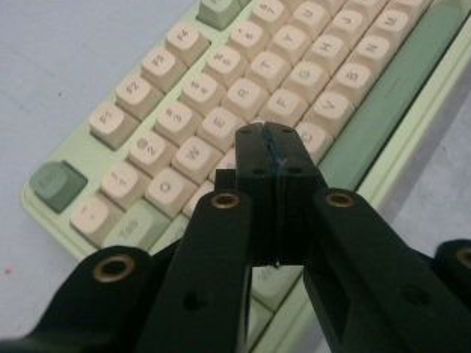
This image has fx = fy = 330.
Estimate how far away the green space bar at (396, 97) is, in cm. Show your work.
Real size ≈ 1.7 cm
Endpoints: (375, 83), (408, 105)
Apparent size = √((408 - 375)² + (105 - 83)²) = 40 px
Depth = focal length · real size / apparent size = 330 · 1.7 / 40 = 14.0 cm
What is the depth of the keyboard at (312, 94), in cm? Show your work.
Real size ≈ 20.2 cm
Endpoints: (58, 147), (467, 62)
Apparent size = √((467 - 58)² + (147 - 62)²) = 418 px
Depth = focal length · real size / apparent size = 330 · 20.2 / 418 = 15.9 cm
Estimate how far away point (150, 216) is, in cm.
13.7
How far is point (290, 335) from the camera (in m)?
0.120
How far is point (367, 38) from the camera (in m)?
0.157
